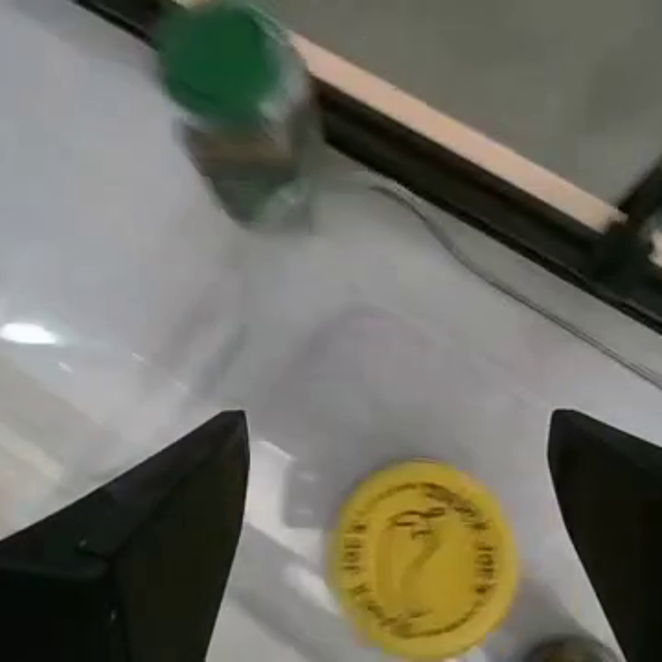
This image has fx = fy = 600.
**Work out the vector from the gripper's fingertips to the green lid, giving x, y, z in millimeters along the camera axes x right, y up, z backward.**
[-51, 111, -78]

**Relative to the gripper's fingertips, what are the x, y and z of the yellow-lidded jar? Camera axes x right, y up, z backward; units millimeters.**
[9, -41, -46]

